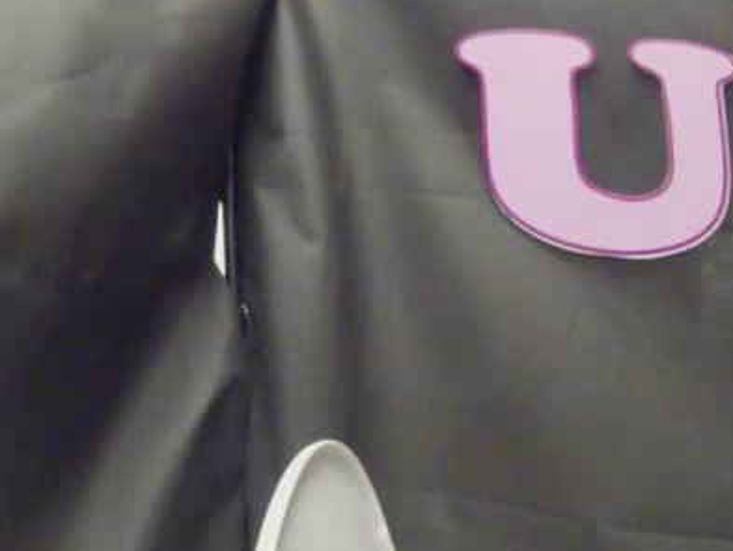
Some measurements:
Relative to the camera, the spot at pixel (120, 458) sits at a depth of 43.8 cm.
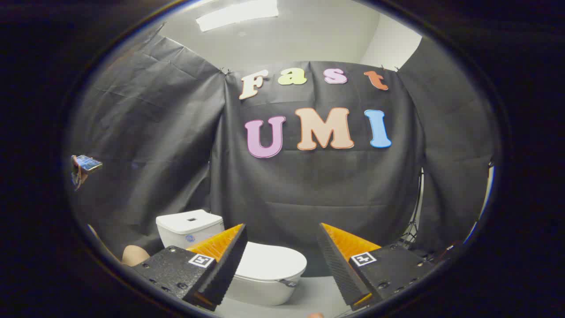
Relative to the camera, the spot at pixel (220, 116) sits at a depth of 100.9 cm.
